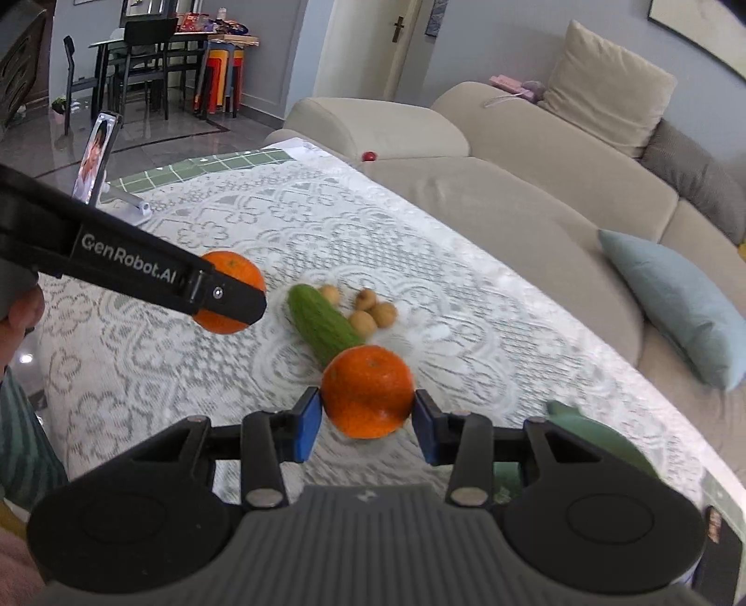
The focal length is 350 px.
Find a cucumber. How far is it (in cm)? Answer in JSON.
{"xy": [322, 327], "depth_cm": 28.3}
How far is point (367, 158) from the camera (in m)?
0.804
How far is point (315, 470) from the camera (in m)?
0.227
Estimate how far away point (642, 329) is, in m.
0.535
